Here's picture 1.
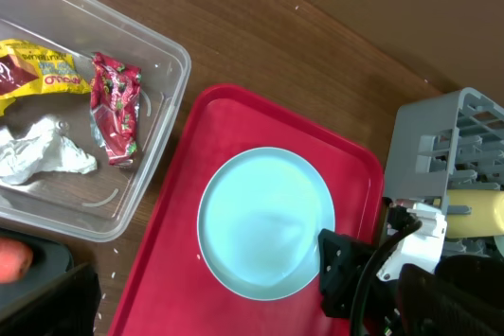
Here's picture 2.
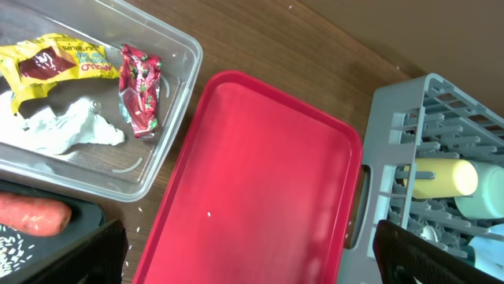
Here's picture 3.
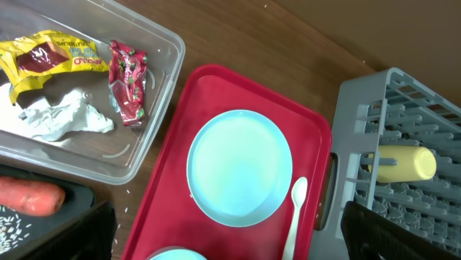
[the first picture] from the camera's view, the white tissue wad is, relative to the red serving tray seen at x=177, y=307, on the left.
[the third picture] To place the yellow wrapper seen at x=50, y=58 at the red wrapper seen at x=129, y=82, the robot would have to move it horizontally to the right in the image.
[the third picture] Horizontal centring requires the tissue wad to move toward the right.
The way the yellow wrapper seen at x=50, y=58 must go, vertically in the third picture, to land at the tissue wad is down.
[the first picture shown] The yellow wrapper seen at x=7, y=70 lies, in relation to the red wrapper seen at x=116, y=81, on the left side of it in the image.
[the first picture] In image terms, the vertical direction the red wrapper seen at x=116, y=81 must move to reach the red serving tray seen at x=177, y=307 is down.
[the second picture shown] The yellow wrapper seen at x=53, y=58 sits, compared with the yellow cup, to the left in the photo.
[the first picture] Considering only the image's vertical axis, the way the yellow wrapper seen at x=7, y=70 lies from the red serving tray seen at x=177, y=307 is up.
